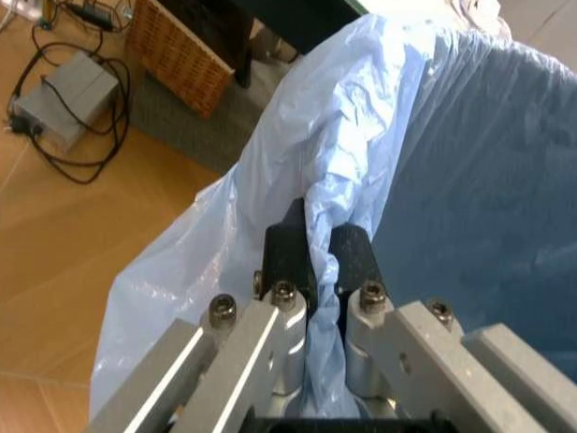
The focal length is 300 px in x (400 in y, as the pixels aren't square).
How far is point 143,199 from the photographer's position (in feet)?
2.809

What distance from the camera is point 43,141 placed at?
757 millimetres

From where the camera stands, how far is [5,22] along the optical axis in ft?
2.742

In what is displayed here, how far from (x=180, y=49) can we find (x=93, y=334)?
598 mm

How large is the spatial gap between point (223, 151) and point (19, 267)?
1.878ft

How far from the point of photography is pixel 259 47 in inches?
41.97

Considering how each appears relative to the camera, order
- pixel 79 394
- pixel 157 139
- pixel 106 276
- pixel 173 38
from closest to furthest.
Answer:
pixel 79 394 < pixel 106 276 < pixel 173 38 < pixel 157 139

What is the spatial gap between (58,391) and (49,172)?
0.405m

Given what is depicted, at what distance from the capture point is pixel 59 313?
64.1 centimetres

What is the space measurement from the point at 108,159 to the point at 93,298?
31.7cm

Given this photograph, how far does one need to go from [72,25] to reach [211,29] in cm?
44.3

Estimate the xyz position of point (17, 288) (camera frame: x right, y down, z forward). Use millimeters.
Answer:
(-570, 113, 618)

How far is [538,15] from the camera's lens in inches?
52.93

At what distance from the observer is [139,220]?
32.56 inches

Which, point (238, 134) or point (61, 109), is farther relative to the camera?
point (238, 134)

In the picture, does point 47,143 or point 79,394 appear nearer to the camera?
point 79,394

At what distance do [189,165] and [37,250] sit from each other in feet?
1.475

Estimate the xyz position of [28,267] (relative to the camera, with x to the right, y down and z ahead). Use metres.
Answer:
(-0.569, 0.084, 0.644)

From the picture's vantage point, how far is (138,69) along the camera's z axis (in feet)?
3.356

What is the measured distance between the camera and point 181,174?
3.175 ft

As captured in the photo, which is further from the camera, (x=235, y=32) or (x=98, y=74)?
(x=235, y=32)

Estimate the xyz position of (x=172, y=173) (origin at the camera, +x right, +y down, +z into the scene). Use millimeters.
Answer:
(-369, -104, 949)

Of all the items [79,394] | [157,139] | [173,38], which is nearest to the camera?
[79,394]
